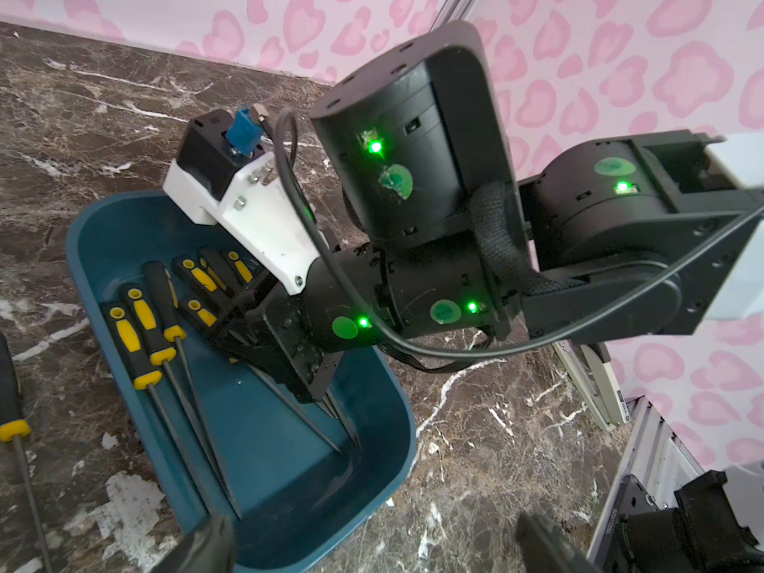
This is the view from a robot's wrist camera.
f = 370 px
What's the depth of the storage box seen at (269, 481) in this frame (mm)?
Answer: 265
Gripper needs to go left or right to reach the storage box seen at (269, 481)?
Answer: left
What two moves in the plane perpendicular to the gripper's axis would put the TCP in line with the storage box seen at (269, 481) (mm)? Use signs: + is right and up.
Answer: [-75, -126]
